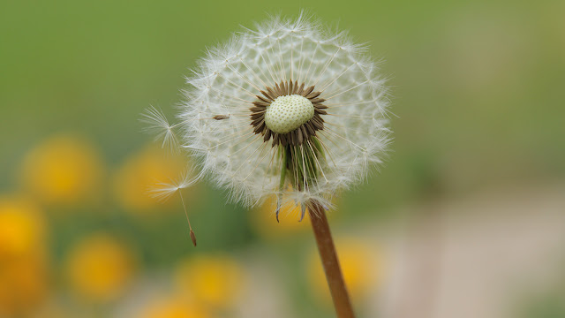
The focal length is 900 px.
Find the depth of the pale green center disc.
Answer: ~181 millimetres
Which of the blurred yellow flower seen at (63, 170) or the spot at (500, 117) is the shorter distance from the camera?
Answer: the blurred yellow flower seen at (63, 170)
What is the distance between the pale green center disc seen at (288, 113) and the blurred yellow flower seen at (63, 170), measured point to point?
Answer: ~262 millimetres
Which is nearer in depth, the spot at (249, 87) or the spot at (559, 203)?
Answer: the spot at (249, 87)
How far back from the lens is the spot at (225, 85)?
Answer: ~220 millimetres
